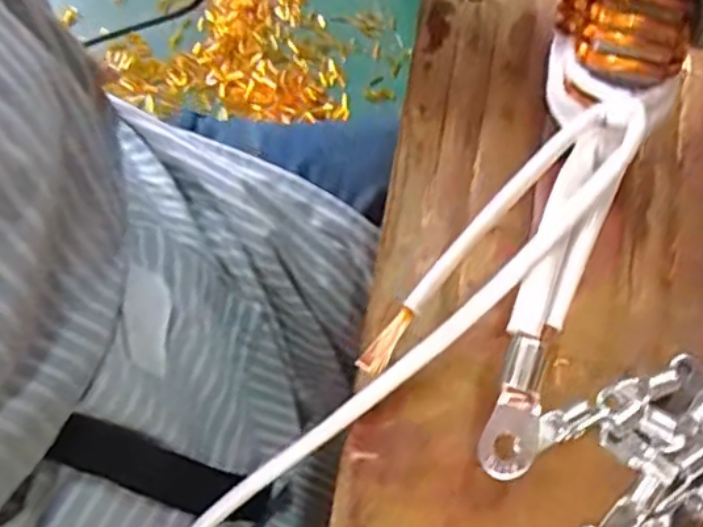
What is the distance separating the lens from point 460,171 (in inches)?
13.25

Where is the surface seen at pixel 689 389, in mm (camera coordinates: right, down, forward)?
(138, 52, 292)

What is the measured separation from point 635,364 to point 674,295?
1.45 inches

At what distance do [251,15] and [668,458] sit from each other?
106.0 centimetres

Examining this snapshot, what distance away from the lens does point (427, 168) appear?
1.112 feet

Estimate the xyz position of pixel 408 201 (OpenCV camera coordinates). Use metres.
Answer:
(0.025, -0.027, 0.333)

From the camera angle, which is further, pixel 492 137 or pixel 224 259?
pixel 224 259

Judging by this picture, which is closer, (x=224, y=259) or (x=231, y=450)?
(x=231, y=450)

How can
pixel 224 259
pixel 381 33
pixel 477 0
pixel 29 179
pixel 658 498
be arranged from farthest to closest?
pixel 381 33 > pixel 224 259 > pixel 477 0 > pixel 658 498 > pixel 29 179

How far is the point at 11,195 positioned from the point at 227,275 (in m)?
0.212

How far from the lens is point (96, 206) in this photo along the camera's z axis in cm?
31.7

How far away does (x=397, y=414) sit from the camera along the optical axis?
0.297m

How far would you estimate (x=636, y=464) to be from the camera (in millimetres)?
284

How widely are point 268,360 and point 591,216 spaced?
9.83 inches

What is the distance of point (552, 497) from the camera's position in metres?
0.282

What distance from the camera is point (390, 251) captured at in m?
0.326

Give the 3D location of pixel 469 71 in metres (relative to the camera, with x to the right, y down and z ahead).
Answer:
(0.056, -0.090, 0.355)

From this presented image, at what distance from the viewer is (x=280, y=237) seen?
1.419ft

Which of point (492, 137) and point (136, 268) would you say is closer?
point (492, 137)

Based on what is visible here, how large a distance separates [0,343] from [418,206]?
0.170 meters

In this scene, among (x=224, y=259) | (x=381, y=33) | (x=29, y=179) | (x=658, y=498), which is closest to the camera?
(x=29, y=179)

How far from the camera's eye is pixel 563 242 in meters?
0.268

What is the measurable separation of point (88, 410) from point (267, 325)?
0.137 m
